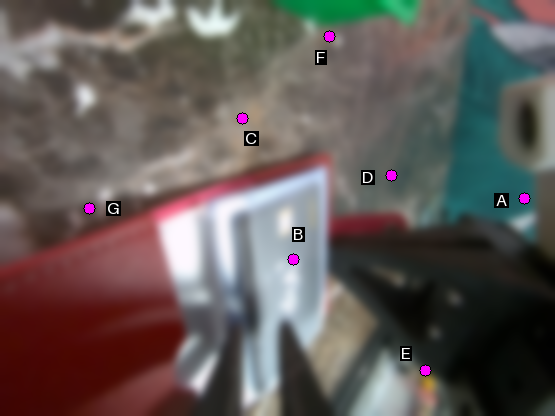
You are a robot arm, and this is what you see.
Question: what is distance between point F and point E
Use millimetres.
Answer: In the real scene, point F and point E are separated by 173 mm, point to point.

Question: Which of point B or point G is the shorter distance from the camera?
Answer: Depth-wise, of point B and point G, the nearer is point G.

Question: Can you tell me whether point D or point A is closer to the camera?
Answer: Of point D and point A, the one in front from the camera's view is point D.

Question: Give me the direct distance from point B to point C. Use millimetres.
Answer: Point C lies at a distance from point B of about 64 mm.

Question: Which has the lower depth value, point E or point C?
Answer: In this photo, of point E and point C, the one closer to the camera is point C.

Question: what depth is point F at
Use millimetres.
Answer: From the viewpoint of this photo, point F is 126 mm away.

